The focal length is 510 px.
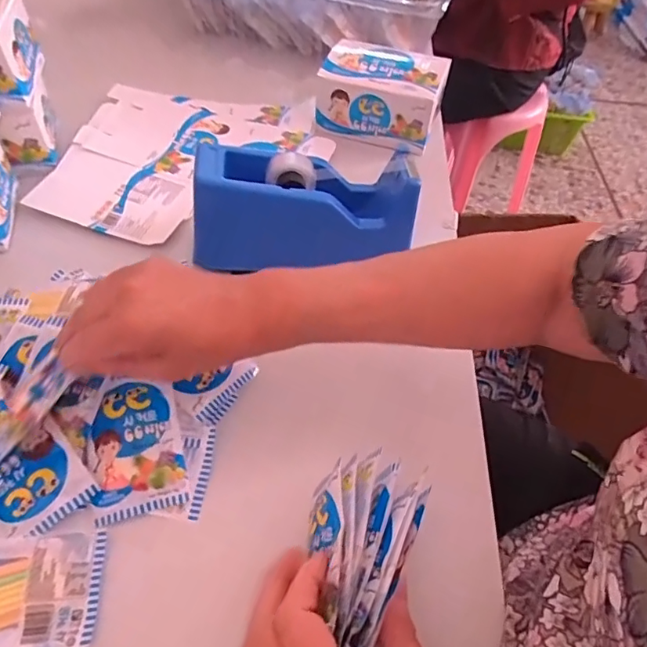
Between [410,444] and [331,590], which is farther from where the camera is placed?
[410,444]

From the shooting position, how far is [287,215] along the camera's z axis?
0.448 m

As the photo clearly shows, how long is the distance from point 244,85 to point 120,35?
0.191 m

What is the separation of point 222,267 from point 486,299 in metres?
0.248

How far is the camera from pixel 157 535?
0.350m

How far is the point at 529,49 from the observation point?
1.072 metres

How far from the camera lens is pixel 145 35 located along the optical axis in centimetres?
74.3

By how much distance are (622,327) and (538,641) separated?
168 mm

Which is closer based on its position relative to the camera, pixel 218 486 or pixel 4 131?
pixel 218 486

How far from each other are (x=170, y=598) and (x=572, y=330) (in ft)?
1.037

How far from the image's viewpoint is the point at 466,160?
1.289m

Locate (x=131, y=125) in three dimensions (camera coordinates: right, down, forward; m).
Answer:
(-0.227, -0.234, 0.610)

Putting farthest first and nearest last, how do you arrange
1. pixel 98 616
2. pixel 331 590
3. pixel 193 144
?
pixel 193 144, pixel 98 616, pixel 331 590

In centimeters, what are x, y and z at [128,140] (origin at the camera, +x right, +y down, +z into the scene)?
(-22.4, -21.0, 59.0)

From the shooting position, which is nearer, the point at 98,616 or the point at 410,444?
the point at 98,616

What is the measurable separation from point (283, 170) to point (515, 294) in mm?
230

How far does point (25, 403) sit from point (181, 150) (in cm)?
35.5

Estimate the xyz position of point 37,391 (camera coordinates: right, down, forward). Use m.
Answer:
(-0.192, 0.046, 0.346)

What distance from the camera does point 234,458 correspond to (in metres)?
0.393

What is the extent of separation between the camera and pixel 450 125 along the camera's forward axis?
118.3 cm

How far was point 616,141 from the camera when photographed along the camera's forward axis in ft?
6.671

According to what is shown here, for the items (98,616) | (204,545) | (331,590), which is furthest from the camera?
(204,545)

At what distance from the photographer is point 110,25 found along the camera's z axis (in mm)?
736
